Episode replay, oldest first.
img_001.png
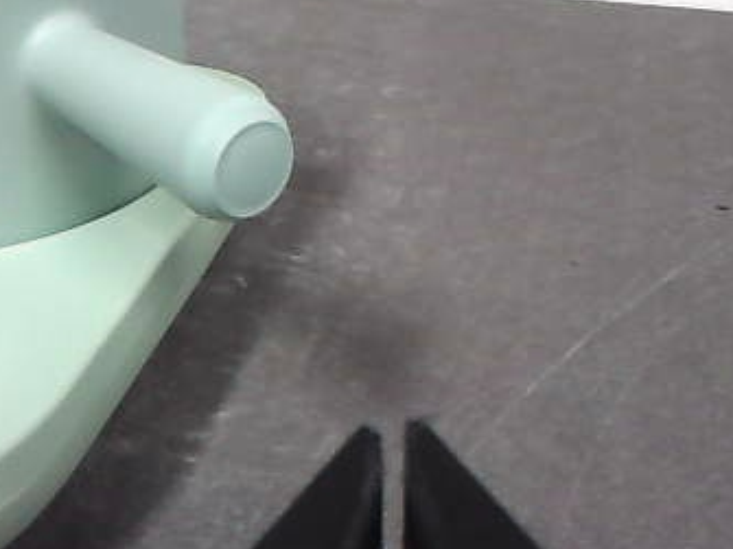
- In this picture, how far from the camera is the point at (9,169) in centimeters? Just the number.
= 28.8
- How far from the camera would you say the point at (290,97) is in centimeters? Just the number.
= 54.3
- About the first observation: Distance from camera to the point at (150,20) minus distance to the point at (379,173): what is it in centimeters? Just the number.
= -16.2
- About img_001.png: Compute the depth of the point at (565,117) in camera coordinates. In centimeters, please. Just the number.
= 53.1
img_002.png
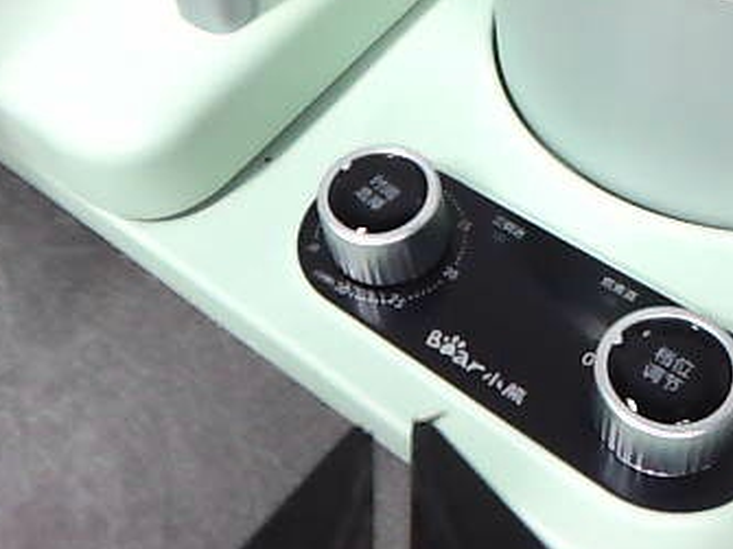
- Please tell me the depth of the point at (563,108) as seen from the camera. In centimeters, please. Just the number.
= 25.8
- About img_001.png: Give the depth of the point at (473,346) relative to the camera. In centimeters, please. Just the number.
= 35.9
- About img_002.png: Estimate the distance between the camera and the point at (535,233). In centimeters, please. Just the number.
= 26.7
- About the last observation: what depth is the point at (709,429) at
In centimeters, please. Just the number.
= 21.3
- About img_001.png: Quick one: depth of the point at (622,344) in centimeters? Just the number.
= 36.2
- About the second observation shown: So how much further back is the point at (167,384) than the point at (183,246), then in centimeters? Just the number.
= 4.3
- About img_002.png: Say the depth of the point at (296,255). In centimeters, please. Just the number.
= 27.5
